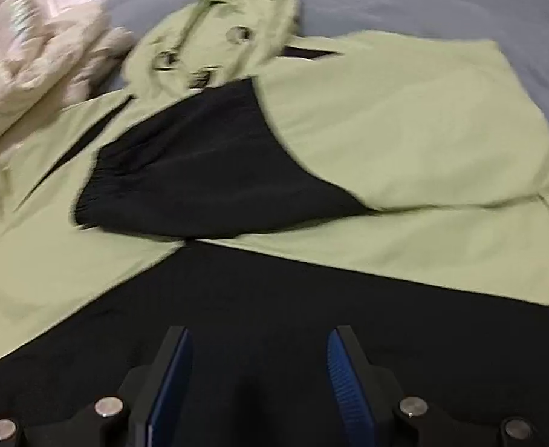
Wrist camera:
Q: If I'm looking through this camera, how far away is the spot at <285, 2> in inches?
A: approximately 17.7 inches
Q: Find out if the spot at <523, 76> is farther than 20 inches from the camera
A: no
Q: Between the spot at <370, 313> and the spot at <381, 160>, which is at greater depth?
A: the spot at <381, 160>
Q: Depth to the spot at <464, 67>, please. (in inches)
A: approximately 11.7 inches
Q: Could you tell me how far apart the spot at <282, 262> and the spot at <464, 67> really are in inches?
A: approximately 10.1 inches
Q: Give an estimate of the distance between the spot at <285, 2> and the spot at <370, 313>. (in inches)
A: approximately 17.5 inches
Q: How far is the spot at <381, 160> away from the spot at <523, 76> in inches?
A: approximately 7.4 inches
Q: Is the camera closer to the spot at <282, 262> than to the spot at <523, 76>?
A: yes
